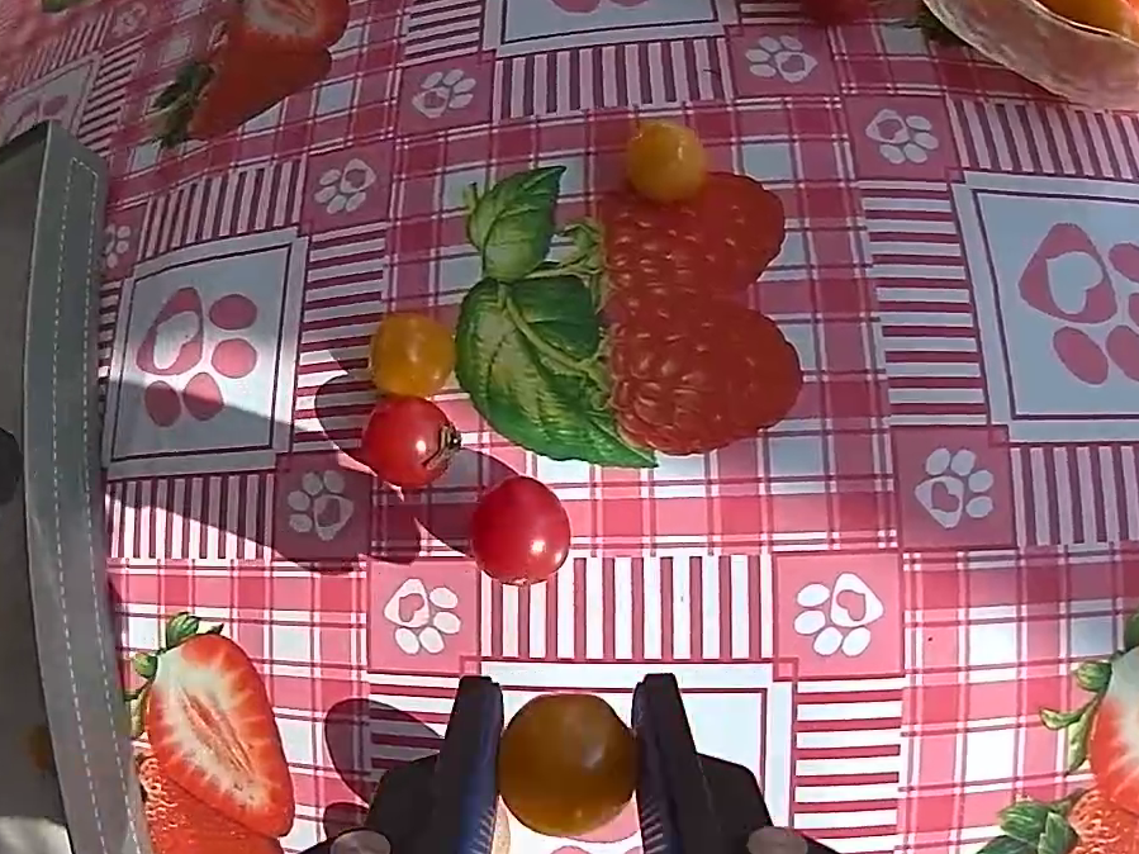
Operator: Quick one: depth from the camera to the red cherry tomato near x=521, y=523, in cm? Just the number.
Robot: 17
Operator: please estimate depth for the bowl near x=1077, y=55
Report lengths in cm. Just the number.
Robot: 13
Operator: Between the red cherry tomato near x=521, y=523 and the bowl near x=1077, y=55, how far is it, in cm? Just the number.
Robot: 18
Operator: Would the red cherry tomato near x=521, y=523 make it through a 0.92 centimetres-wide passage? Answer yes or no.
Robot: no
